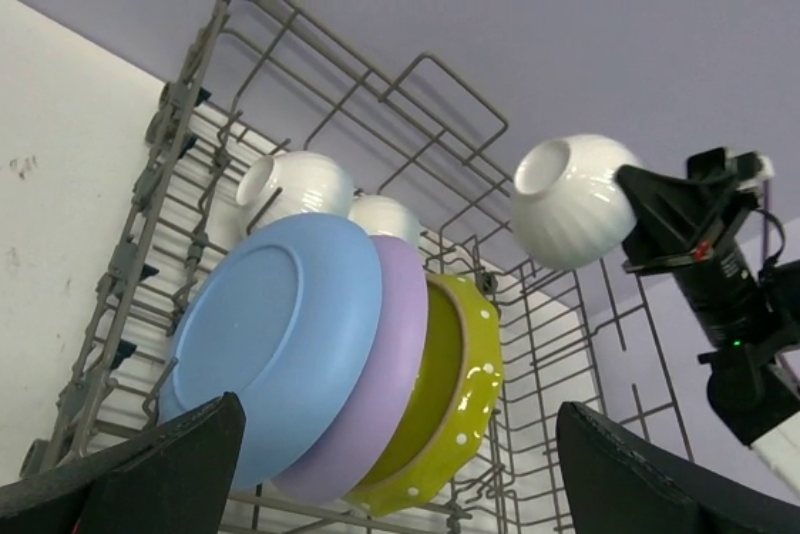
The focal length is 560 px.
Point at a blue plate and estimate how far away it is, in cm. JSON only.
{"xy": [276, 331], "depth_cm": 32.5}
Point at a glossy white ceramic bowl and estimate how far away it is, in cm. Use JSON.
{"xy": [379, 214], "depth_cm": 53.4}
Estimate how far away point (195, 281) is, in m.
0.486
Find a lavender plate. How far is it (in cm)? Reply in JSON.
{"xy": [353, 442], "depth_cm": 31.4}
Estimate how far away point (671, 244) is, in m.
0.429
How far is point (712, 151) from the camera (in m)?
0.502
